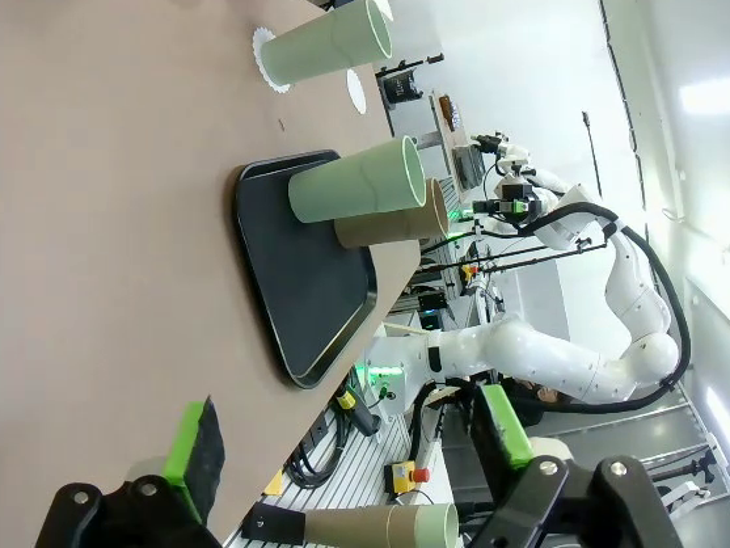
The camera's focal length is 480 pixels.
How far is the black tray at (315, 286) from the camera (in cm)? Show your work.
Actual size ≈ 26.2 cm
Opposite edges: (276, 160), (339, 355)
Apparent size = sqrt((339 - 276)^2 + (355 - 160)^2) = 205 px
Depth = focal length * actual size / apparent size = 480 * 26.2 / 205 = 61.3 cm
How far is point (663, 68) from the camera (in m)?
3.132
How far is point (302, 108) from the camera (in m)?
0.683
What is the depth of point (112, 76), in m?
0.343
